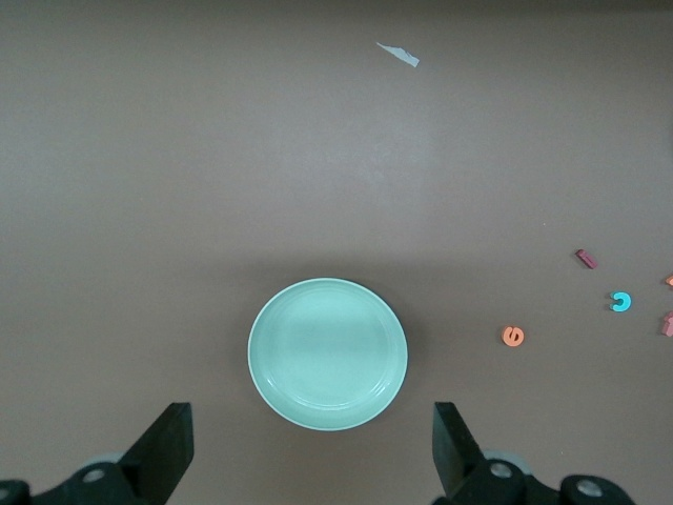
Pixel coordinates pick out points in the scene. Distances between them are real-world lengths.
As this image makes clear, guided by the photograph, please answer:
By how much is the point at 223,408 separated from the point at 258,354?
102 mm

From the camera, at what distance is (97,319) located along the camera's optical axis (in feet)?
1.75

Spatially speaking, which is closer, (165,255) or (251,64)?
(251,64)

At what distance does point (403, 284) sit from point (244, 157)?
25.2 cm

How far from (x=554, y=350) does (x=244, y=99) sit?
0.50 metres

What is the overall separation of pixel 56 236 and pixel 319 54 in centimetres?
40.5

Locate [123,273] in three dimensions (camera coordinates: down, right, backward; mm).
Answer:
(21, -280, -524)

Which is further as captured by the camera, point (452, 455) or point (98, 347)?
point (98, 347)

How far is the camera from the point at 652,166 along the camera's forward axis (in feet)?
1.58

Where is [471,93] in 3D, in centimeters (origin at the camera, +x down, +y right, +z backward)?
(-19.4, 15.6, -48.0)

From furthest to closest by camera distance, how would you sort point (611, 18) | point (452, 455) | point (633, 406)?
point (633, 406) > point (611, 18) > point (452, 455)

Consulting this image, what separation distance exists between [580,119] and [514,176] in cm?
10.0

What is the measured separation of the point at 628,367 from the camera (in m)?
0.52

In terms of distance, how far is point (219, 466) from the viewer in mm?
554

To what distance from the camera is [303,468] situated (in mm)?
550

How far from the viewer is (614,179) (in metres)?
0.49

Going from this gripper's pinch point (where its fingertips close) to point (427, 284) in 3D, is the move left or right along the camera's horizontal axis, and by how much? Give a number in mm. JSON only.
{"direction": "right", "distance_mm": 120}

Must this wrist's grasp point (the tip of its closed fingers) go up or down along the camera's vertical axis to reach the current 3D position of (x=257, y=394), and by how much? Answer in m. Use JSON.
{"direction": "down", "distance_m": 0.119}

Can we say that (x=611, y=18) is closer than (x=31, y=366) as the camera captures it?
Yes

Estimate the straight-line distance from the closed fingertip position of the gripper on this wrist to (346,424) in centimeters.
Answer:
37.9

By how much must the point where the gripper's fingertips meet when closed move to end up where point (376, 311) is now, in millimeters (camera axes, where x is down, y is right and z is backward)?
(6, 56, -342)

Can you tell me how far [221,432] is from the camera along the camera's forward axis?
0.55 metres

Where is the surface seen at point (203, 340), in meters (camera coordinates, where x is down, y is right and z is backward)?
(0.109, -0.178, -0.532)

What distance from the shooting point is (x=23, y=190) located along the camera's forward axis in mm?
515

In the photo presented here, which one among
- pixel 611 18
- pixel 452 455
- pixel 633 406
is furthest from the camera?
pixel 633 406

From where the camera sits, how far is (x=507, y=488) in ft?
0.32

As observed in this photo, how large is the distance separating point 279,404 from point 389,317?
18.0cm
